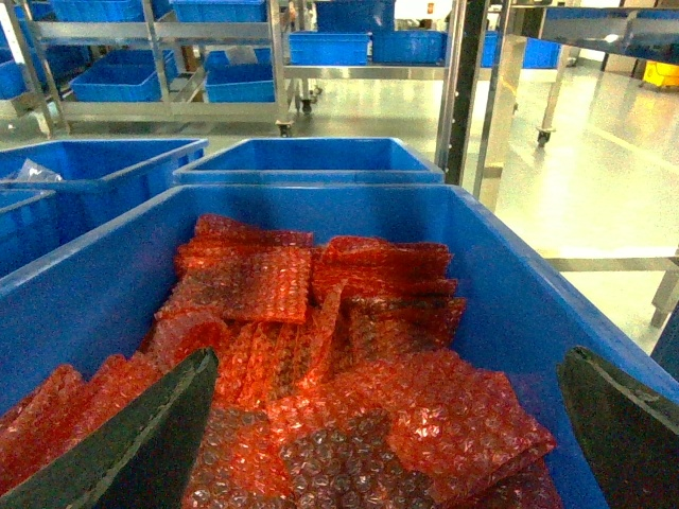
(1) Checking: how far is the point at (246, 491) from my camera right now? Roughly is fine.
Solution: About 219mm
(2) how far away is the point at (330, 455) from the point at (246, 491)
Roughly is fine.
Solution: About 47mm
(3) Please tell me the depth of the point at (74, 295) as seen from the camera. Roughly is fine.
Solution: About 306mm
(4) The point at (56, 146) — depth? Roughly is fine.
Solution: About 935mm
